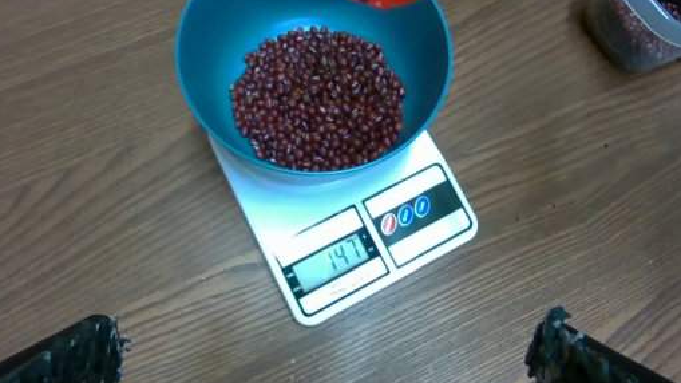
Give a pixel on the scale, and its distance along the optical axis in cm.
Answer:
(305, 218), 31.7 cm

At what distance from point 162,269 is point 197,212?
1.94 inches

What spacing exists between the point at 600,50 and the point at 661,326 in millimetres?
243

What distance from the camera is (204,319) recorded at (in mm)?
313

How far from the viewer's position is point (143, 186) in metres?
0.337

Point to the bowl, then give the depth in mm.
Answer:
(204, 26), 282 mm

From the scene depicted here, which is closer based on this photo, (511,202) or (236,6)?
(236,6)

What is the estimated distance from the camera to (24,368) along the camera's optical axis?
2.68 inches

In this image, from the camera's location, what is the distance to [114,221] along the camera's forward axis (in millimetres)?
328

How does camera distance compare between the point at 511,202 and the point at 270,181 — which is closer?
the point at 270,181

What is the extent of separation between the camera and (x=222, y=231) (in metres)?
0.332

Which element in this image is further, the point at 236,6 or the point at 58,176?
the point at 58,176

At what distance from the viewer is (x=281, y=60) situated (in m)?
0.324

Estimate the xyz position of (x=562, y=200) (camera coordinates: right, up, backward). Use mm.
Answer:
(181, -7, -357)

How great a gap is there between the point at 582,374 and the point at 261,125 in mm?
260

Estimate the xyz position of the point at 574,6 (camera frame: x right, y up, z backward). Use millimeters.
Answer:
(224, 178, -416)

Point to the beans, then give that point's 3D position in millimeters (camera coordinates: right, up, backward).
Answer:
(319, 99), at (-16, 66, -313)

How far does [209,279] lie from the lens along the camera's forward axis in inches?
12.63

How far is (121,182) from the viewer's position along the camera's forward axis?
0.337 meters

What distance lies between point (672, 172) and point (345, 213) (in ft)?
0.936
